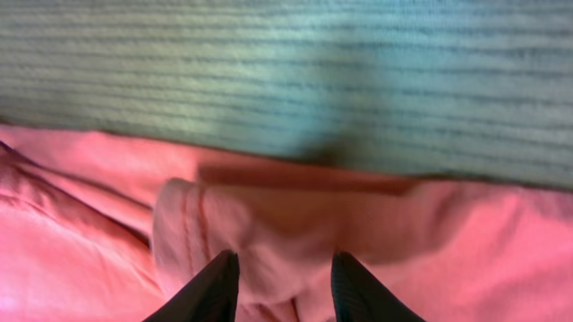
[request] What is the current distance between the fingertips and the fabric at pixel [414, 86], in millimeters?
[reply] 96 mm.
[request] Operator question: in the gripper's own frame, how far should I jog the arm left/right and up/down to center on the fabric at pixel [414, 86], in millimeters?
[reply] Right: 59 mm and up: 47 mm.
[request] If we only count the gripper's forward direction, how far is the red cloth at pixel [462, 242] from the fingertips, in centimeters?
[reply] 3.7 cm.
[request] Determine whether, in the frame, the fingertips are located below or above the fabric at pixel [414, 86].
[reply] Below.
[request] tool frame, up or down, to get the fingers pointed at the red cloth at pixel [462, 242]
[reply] Down.
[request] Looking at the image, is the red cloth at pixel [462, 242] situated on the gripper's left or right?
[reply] Right.
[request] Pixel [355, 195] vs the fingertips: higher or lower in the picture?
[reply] Higher.
